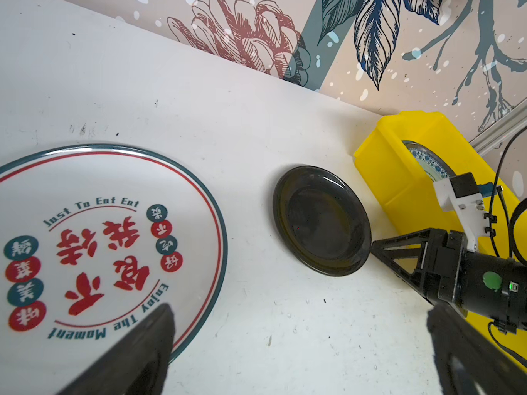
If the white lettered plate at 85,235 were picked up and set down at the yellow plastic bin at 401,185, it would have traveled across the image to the right.
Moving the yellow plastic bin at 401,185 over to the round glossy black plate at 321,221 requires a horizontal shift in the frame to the left.
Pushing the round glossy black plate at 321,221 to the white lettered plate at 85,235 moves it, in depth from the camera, closer
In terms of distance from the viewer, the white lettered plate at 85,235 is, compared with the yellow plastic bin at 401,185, closer.
